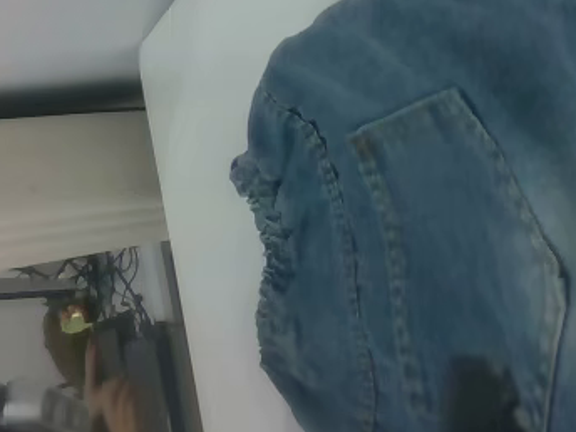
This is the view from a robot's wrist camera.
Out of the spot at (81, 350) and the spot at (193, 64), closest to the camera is the spot at (193, 64).
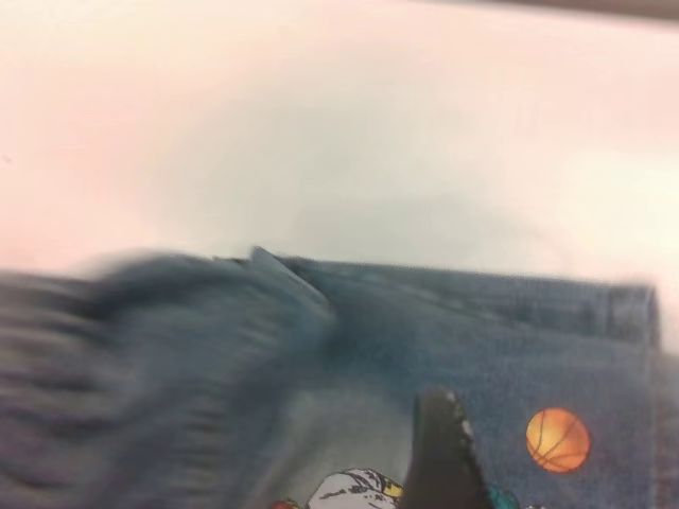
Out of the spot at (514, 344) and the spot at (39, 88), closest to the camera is the spot at (514, 344).
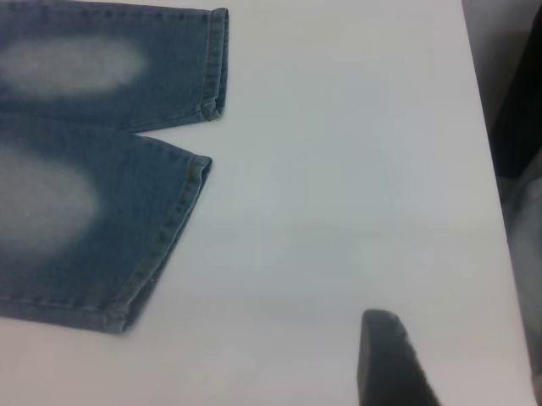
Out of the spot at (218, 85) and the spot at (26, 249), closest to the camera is the spot at (26, 249).
